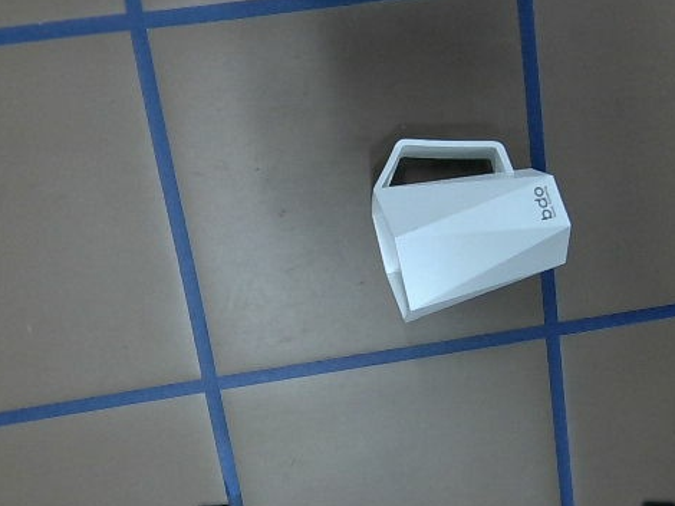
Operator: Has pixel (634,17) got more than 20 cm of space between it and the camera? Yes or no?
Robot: yes
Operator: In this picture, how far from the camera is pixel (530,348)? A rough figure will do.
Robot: 46 cm
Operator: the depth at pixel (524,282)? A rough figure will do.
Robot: 45 cm
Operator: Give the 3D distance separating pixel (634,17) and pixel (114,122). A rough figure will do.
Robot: 34 cm
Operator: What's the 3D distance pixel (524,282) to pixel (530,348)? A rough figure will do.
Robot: 5 cm
